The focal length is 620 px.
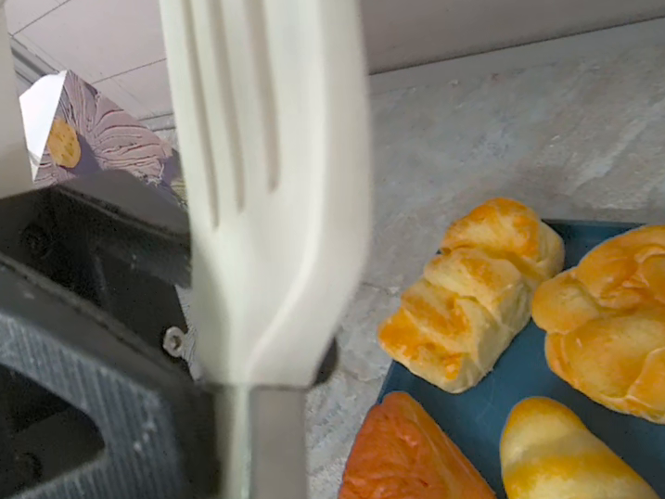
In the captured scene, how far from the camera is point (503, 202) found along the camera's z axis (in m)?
0.435

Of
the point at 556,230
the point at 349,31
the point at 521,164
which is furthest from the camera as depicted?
the point at 521,164

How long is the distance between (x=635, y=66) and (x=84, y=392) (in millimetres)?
477

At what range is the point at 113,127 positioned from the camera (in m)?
0.385

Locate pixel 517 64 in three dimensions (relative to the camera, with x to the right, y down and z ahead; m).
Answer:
(0.120, -0.124, 0.541)

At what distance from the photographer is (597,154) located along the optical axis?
477 mm

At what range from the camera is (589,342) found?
1.204 feet

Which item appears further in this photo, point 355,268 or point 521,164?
point 521,164

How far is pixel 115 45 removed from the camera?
2.395 feet

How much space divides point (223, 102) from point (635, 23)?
0.497 metres

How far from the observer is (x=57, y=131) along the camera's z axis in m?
0.346

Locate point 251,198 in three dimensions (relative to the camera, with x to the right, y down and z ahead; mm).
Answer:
(-9, -5, 67)

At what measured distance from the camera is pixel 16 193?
0.130m

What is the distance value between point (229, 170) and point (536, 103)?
477 millimetres

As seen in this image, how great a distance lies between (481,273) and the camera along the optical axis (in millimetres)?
418

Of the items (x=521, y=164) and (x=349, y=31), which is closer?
(x=349, y=31)

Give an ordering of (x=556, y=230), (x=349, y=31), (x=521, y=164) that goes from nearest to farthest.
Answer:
1. (x=349, y=31)
2. (x=556, y=230)
3. (x=521, y=164)

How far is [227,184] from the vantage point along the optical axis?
2.71 inches

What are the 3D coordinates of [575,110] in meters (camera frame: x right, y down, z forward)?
(0.142, -0.083, 0.498)

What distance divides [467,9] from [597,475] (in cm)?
33.5

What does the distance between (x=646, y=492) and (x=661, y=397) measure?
0.133 ft

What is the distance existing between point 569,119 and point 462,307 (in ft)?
0.506
